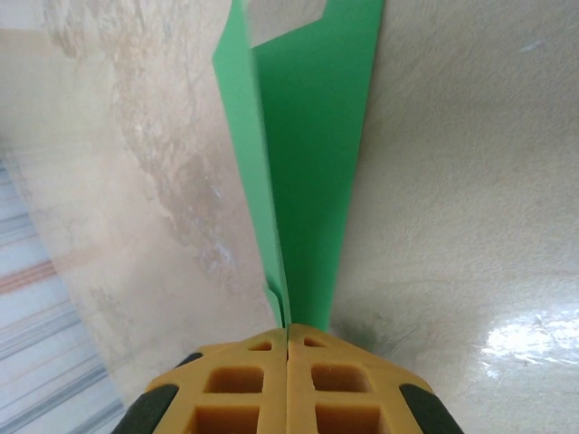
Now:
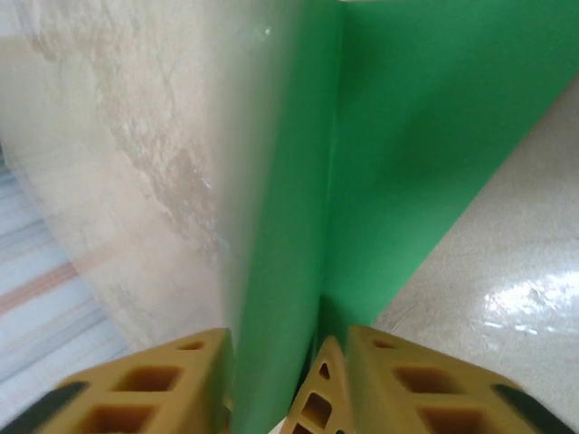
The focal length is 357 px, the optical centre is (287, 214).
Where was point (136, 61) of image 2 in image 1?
[161, 66]
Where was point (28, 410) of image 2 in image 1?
on the gripper
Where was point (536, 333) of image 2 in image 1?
[536, 363]
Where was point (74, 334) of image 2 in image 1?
[43, 335]
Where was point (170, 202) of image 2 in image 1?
[174, 207]
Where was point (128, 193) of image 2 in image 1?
[128, 194]
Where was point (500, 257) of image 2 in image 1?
[508, 285]
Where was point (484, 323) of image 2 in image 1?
[485, 350]
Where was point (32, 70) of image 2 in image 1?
[47, 63]
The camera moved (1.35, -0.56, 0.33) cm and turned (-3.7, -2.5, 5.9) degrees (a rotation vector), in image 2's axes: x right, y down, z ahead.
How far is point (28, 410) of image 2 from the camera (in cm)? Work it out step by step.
In image 1: it moves with the camera, so can't triangulate
Depth by eye ≈ 5.7 cm
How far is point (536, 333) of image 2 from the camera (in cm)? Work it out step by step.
In image 1: (536, 363)
Lens distortion: small
Corrected for the turn = (536, 363) rotated by (3.7, 2.5, -5.9) degrees = (567, 314)
Parallax in x = 567 − 536 = 31 px
Pixels from centre = 567 − 287 = 280 px
Depth = (focal length × move right − pixels from centre × move ahead) ÷ parallax = (357 × 1.35 − 280 × 0.33) ÷ 31 = (481.95 − 92.4) ÷ 31 = 389.55 ÷ 31 = 12.6 cm
